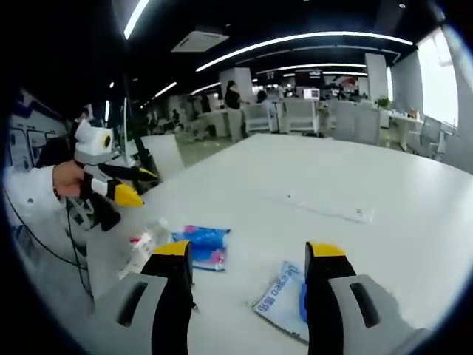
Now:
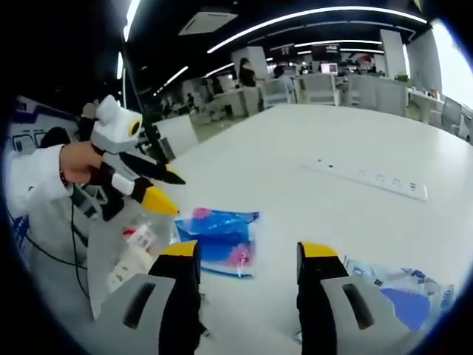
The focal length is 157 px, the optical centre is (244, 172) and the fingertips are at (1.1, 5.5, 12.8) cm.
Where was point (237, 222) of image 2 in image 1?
[215, 235]
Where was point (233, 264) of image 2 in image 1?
[212, 262]
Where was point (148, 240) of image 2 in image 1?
[150, 246]
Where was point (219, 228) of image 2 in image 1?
[203, 239]
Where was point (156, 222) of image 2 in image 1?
[155, 234]
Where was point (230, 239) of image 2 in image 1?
[210, 246]
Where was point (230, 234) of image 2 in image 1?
[210, 243]
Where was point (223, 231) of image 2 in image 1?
[206, 241]
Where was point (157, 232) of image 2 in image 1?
[157, 240]
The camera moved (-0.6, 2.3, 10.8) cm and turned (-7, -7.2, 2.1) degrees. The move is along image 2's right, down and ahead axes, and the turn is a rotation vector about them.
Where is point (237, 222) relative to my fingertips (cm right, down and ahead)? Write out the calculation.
In image 1: (215, 235)
Lens distortion: small
Corrected for the turn = (215, 235) rotated by (7, 7.2, -2.1) degrees = (238, 214)
Disparity in y = 214 - 222 = -8 px, too small to triangulate
Estimated depth ~ 22.8 cm
Right of the camera ~ -1.1 cm
Down from the camera ~ 7.6 cm
Offset = (right, down, depth) - fingertips = (-1.1, 7.6, 22.8) - (1.1, 5.5, 12.8) = (-2.2, 2.1, 10.0) cm
Between the fingers? no
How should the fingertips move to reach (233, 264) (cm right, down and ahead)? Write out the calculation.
In image 1: (212, 262)
Lens distortion: too large to triangulate
Estimated depth ~ 17.5 cm
Right of the camera ~ -1.5 cm
Down from the camera ~ 11.7 cm
Offset = (right, down, depth) - fingertips = (-1.5, 11.7, 17.5) - (1.1, 5.5, 12.8) = (-2.6, 6.2, 4.7) cm
Between the fingers? no
